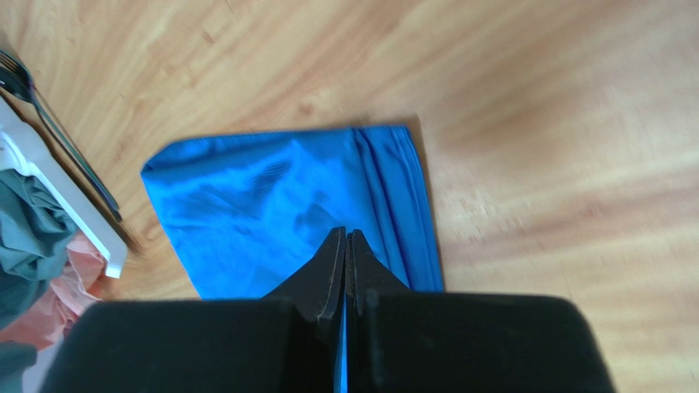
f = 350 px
How far is the blue napkin at x=262, y=204 laterally from where the fingertips are? A rough figure will do. Spell it out.
Answer: six centimetres to the left
how far left-right is the white bar at x=57, y=196 relative to the hand
A rough figure will do. Spell it out.
Answer: thirty-four centimetres to the left
The utensils at x=65, y=147 — depth? A rough figure will do. Spell it out.
Answer: thirty-nine centimetres
